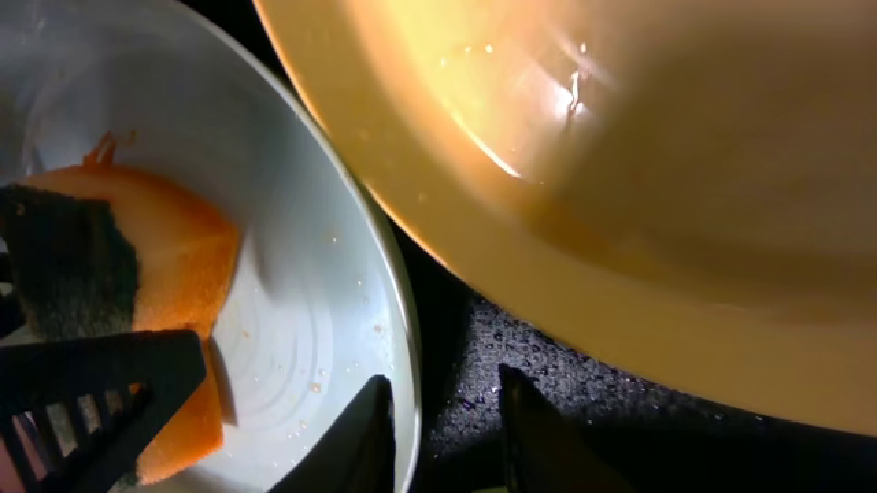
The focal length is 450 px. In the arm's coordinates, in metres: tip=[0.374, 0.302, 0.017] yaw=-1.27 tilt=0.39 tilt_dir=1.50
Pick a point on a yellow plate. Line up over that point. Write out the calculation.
Yellow plate: pixel (463, 91)
Going straight down, the gripper lands at: (466, 355)
Gap right in the picture ≈ -0.001 m
Gap up in the picture ≈ 0.064 m
Picture right, in the arm's axes = (cos(yaw), sin(yaw)) = (cos(-1.27), sin(-1.27)) = (0.296, -0.955)
Picture up, in the arm's axes = (-sin(yaw), cos(yaw)) = (0.955, 0.296)
Move = gap right * picture right + gap up * picture up = -0.001 * (0.296, -0.955) + 0.064 * (0.955, 0.296) = (0.061, 0.020) m
New position = tip + move = (0.374, 0.302) + (0.061, 0.020) = (0.435, 0.322) m
Distance to move = sqrt(0.061^2 + 0.020^2) = 0.064 m
Lined up before moving (within 0.02 m)? 0.064 >= 0.02, so no
